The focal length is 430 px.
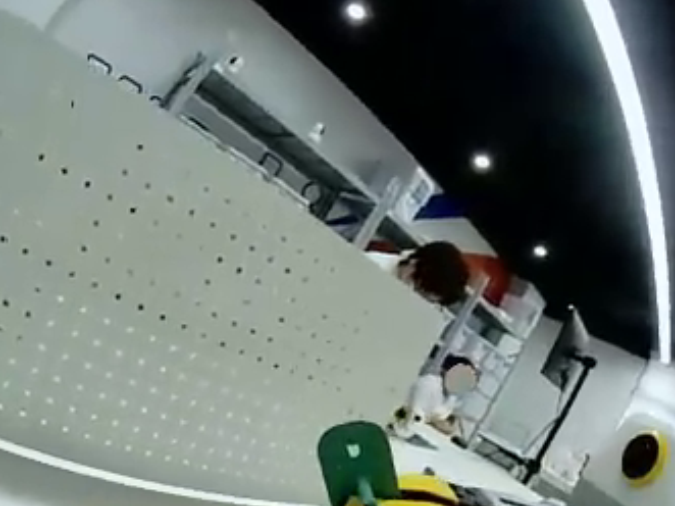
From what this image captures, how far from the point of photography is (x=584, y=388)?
15.948 ft

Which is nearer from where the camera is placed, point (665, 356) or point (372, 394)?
point (372, 394)

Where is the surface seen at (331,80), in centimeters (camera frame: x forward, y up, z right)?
(320.3, 135.9, -6.8)

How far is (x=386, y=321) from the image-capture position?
0.572m

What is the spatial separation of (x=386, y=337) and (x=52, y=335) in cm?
41.9

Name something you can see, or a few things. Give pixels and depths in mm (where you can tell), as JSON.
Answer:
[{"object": "person", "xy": [431, 272]}, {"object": "green hook", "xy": [351, 464], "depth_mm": 133}, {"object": "white perforated mounting plate", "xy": [121, 309], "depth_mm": 372}]

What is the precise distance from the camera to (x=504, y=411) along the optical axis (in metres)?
4.693

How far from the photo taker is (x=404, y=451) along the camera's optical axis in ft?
4.121

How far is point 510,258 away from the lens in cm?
515.0

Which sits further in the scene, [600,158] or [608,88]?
[600,158]

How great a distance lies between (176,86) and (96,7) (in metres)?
0.811

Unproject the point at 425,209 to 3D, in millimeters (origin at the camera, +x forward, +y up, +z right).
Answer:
(4124, 437, 842)

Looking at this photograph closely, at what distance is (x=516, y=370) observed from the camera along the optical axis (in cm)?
493.0

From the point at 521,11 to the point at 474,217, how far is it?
8.865 ft

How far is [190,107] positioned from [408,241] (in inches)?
75.25

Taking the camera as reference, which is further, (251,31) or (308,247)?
(251,31)

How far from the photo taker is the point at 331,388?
54.4 centimetres

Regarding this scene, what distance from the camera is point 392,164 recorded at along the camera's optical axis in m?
3.728
